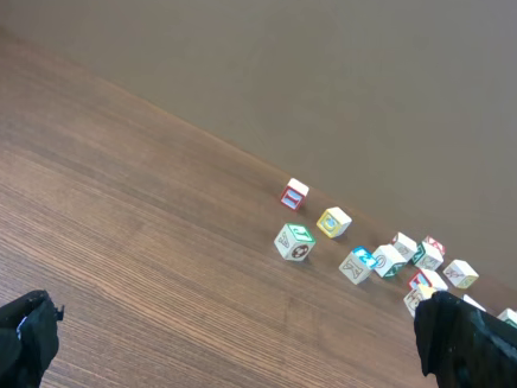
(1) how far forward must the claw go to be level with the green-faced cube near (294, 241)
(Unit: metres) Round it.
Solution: approximately 0.28 m
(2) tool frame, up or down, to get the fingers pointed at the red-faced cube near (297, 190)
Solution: down
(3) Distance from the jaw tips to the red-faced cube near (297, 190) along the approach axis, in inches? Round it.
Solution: approximately 16 in
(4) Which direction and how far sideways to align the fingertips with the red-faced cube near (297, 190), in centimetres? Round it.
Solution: 7 cm right
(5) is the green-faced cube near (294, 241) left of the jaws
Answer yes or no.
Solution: no
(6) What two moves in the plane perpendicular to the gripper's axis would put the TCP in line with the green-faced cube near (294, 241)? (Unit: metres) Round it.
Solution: 0.06 m right, 0.18 m down
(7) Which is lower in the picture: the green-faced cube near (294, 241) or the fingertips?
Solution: the fingertips
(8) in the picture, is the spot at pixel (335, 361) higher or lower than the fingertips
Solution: lower
